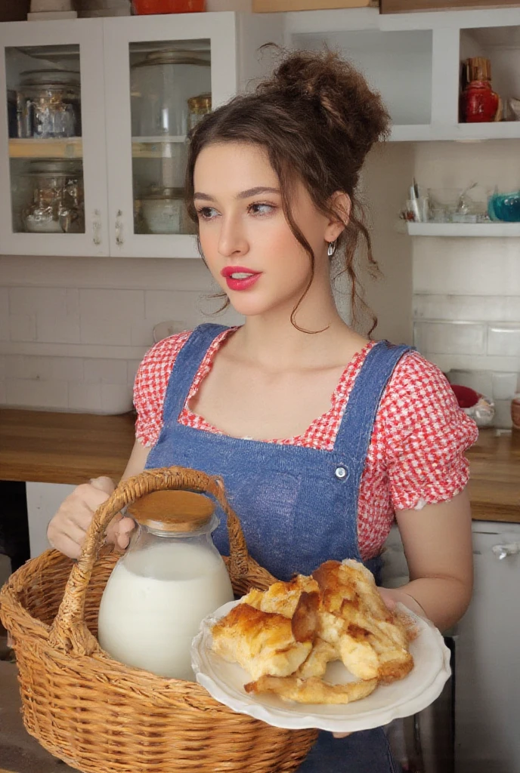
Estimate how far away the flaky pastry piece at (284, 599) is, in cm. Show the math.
Edge pixels: (241, 602), (315, 580)
Actual span ≈ 7.6 cm
Apparent span = √((315 - 241)² + (602 - 580)²) = 77 px
Focal length ≈ 930 px
Distance = focal length · actual span / apparent span = 930 · 7.6 / 77 = 91.8 cm
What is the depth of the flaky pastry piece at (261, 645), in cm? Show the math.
Edge pixels: (224, 616), (298, 669)
Actual span ≈ 8.3 cm
Apparent span = √((298 - 224)² + (669 - 616)²) = 91 px
Distance = focal length · actual span / apparent span = 930 · 8.3 / 91 = 84.8 cm
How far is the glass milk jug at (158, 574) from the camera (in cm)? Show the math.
Edge pixels: (167, 490), (167, 678)
Actual span ≈ 19.1 cm
Apparent span = 678 - 490 = 188 px
Distance = focal length · actual span / apparent span = 930 · 19.1 / 188 = 94.5 cm
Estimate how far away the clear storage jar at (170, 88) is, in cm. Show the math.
Edge pixels: (170, 50), (170, 137)
Actual span ≈ 25.4 cm
Apparent span = 137 - 50 = 87 px
Distance = focal length · actual span / apparent span = 930 · 25.4 / 87 = 271.5 cm
